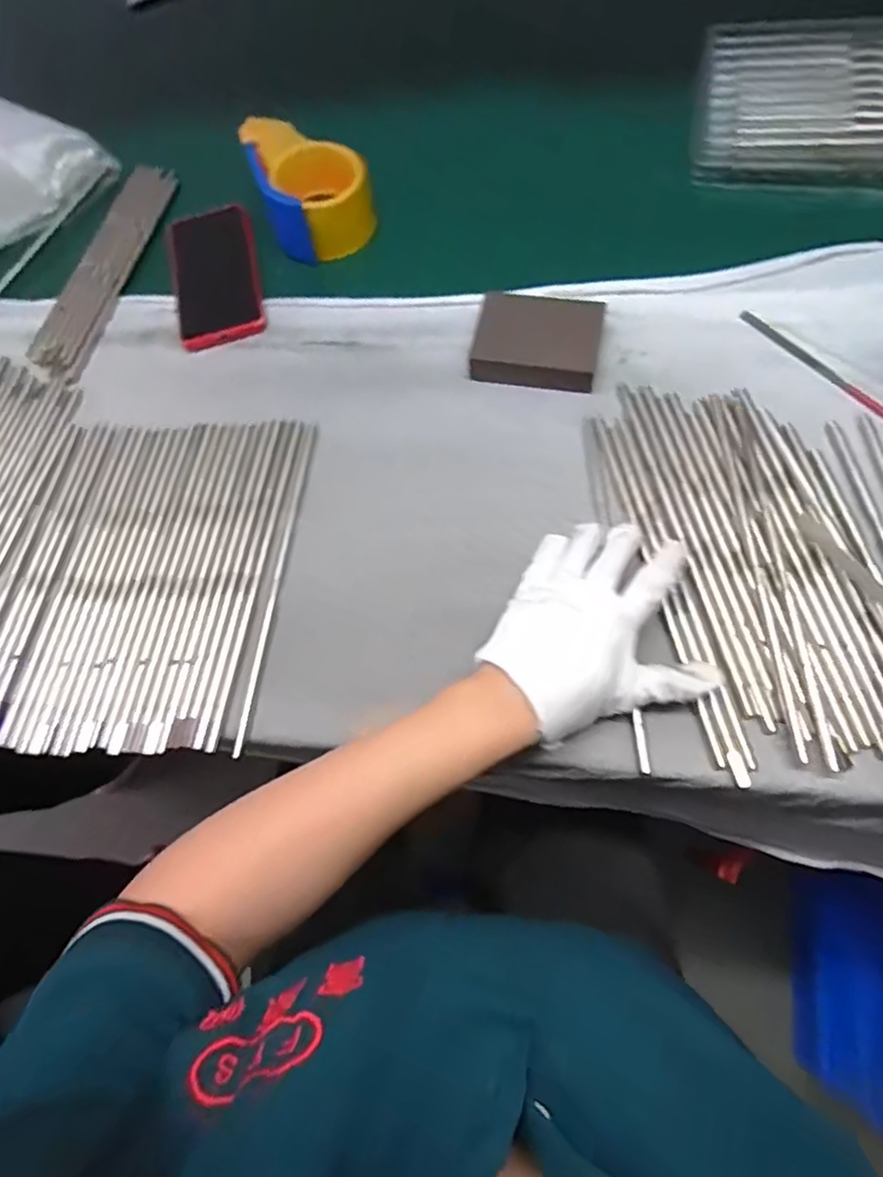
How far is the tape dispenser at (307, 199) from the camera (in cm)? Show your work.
Opposite edges: (272, 118), (327, 262)
Actual span across the line of sight ~ 14.2 cm
Apparent span = sqrt((327 - 272)**2 + (262 - 118)**2) = 154 px
Focal length ~ 620 px
Distance = focal length * actual span / apparent span = 620 * 14.2 / 154 = 57.2 cm
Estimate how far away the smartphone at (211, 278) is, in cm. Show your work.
Opposite edges: (208, 211), (228, 343)
Actual span across the line of sight ~ 12.1 cm
Apparent span = sqrt((228 - 208)**2 + (343 - 211)**2) = 134 px
Distance = focal length * actual span / apparent span = 620 * 12.1 / 134 = 56.0 cm
